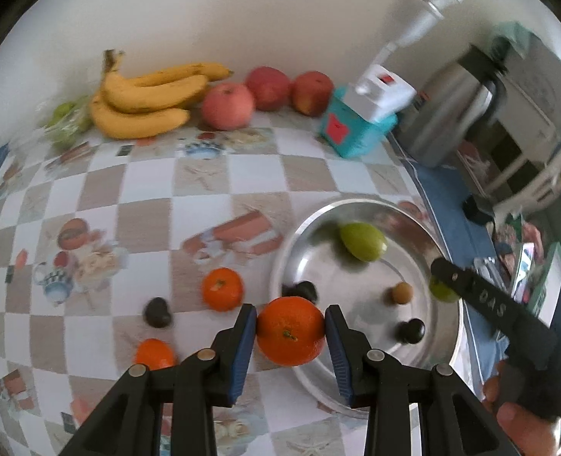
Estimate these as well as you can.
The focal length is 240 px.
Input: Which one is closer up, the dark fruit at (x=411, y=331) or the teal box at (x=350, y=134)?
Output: the dark fruit
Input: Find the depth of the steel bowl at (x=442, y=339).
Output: around 8.1 inches
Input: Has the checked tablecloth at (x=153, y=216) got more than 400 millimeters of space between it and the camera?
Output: no
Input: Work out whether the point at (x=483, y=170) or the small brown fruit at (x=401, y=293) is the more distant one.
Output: the point at (x=483, y=170)
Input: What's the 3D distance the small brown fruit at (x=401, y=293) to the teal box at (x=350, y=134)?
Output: around 8.3 inches
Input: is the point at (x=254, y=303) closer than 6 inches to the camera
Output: no
